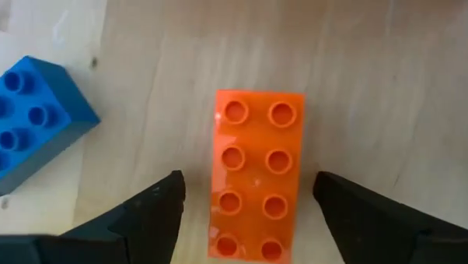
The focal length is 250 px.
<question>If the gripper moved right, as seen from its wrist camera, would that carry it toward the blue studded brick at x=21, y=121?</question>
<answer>no</answer>
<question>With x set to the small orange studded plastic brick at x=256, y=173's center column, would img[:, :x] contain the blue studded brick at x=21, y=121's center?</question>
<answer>yes</answer>
